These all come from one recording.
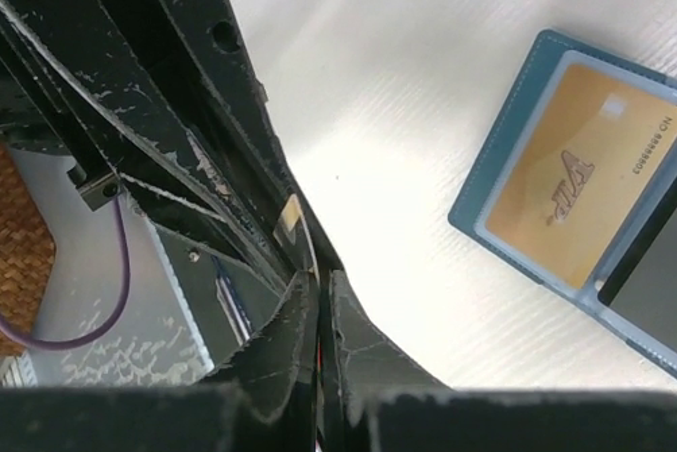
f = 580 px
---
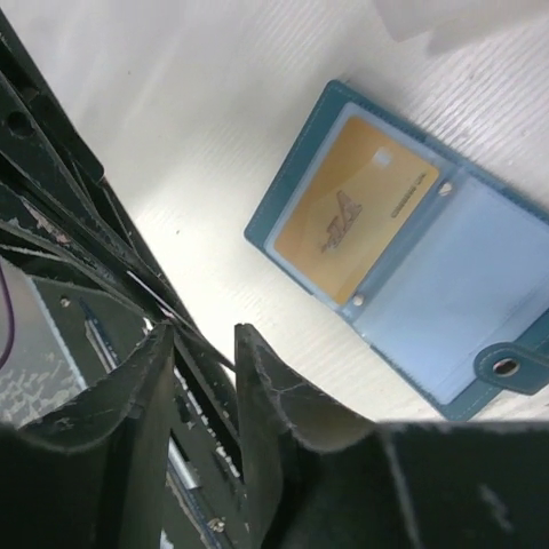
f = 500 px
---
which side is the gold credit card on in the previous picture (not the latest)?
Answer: right
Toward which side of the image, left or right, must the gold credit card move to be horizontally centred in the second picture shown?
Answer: left
